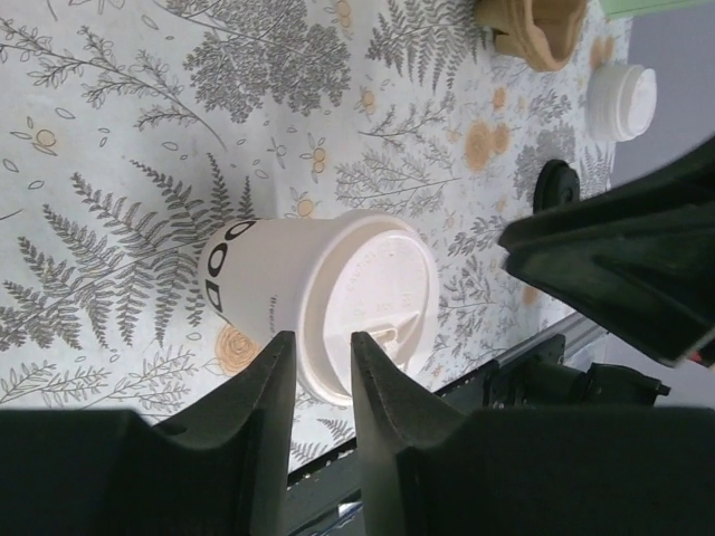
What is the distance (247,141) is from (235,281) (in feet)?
0.31

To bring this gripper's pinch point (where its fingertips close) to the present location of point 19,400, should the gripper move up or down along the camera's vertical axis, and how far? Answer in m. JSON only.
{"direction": "down", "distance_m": 0.043}

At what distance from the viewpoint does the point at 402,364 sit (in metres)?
0.23

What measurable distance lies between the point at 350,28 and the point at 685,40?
24.20 inches

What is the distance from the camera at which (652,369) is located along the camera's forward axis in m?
0.82

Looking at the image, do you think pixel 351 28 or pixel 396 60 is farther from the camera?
pixel 396 60

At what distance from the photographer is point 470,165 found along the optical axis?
457mm

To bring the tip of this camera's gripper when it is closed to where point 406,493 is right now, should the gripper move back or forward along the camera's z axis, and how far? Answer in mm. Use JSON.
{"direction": "back", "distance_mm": 96}

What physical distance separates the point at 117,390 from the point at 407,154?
26.8 cm

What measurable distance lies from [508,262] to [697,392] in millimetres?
764

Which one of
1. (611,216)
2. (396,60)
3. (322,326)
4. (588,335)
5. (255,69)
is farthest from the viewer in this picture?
(588,335)

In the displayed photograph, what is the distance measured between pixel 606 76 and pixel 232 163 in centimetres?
52.8

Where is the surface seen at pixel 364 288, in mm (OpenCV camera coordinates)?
(3, 9, 202)

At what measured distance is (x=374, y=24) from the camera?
13.35 inches

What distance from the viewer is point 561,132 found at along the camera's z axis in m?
0.58

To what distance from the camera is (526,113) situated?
0.52 metres

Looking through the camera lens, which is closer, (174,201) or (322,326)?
(322,326)

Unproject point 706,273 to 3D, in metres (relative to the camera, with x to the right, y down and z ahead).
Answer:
(0.138, 0.002, 0.197)

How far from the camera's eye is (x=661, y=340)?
20.7cm

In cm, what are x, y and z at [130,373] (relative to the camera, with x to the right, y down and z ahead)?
(-12.4, 5.8, 25.5)

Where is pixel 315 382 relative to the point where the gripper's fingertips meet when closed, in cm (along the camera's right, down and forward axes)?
(-0.7, 2.7, 4.8)

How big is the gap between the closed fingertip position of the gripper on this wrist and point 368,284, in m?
0.06

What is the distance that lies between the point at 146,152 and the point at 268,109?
0.266 ft

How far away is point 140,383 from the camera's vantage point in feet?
0.85

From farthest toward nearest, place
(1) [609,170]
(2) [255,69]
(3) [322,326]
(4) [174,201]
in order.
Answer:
1. (1) [609,170]
2. (2) [255,69]
3. (4) [174,201]
4. (3) [322,326]

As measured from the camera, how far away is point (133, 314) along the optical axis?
0.824 ft

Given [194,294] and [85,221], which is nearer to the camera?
[85,221]
